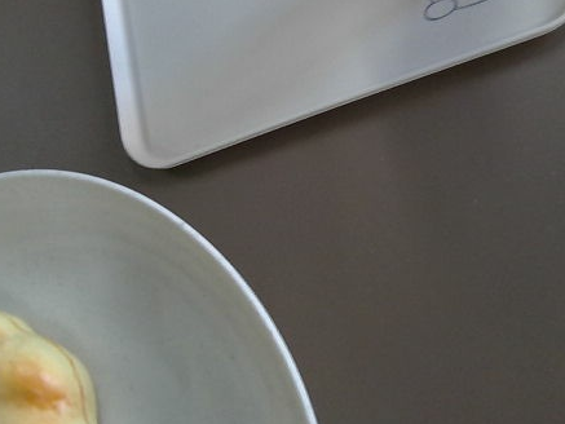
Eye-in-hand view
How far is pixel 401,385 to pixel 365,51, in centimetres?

Looks like 19.4 cm.

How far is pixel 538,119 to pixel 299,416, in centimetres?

Looks like 22.4 cm.

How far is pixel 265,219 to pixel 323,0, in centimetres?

Looks like 14.3 cm.

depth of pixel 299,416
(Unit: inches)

Roughly 6.6 in from the viewpoint.

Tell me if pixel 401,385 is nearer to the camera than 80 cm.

Yes.

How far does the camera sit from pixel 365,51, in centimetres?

35.9 cm from the camera.

